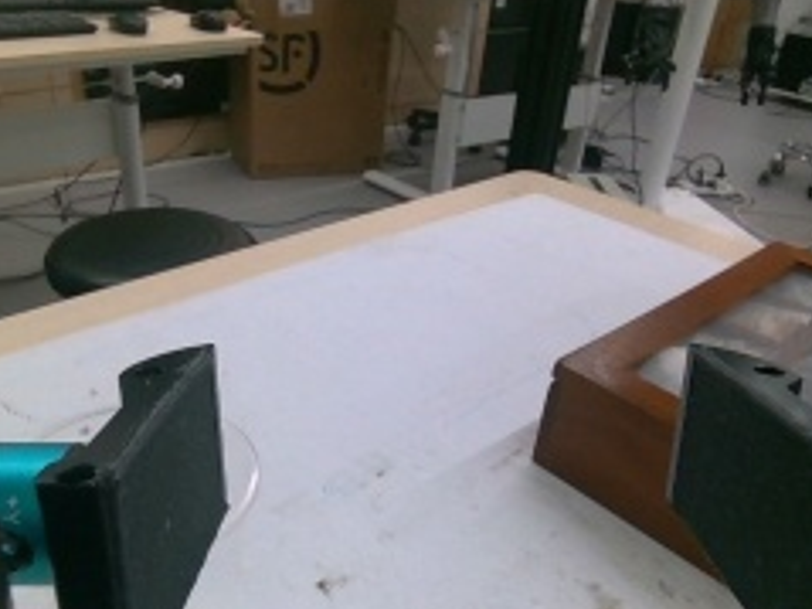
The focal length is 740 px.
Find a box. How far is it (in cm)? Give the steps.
Pixel: (310, 79)
Opposite edges: (236, 73), (385, 84)
Size in pixels = sqrt((385 - 236)^2 + (84 - 73)^2) = 149 px
True size: about 52.6 cm
Depth = focal length * true size / size in pixels = 740 * 52.6 / 149 = 261.2 cm
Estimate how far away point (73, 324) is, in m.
0.459
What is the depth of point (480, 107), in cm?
240.7
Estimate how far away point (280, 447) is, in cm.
37.3
